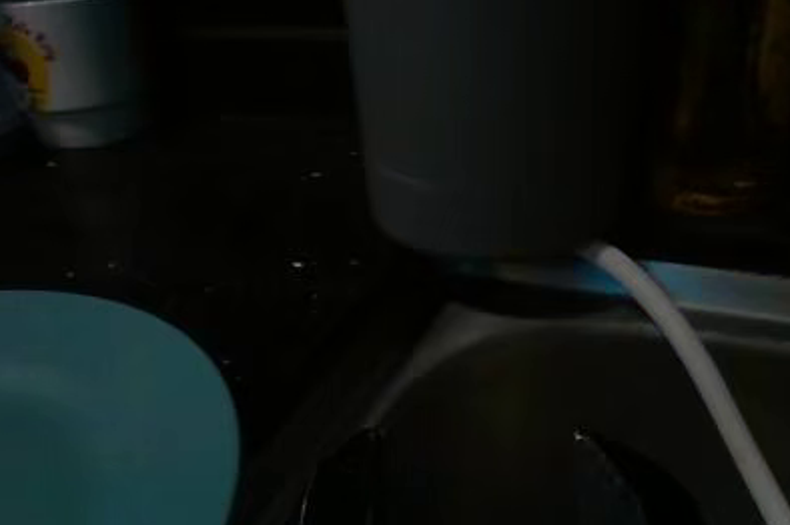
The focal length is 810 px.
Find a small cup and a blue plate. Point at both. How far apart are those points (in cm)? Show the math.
Small cup: pixel (63, 33), depth: about 42.9 cm
Blue plate: pixel (5, 463), depth: about 22.6 cm
Offset across the image: about 20.8 cm
Depth offset = 42.9 - 22.6 = 20.3 cm
Distance = sqrt(offset across the image^2 + depth offset^2) = sqrt(20.8^2 + 20.3^2) = 29.1 cm
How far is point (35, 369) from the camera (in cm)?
25.3
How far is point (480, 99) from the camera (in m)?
0.280
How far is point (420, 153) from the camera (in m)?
0.300
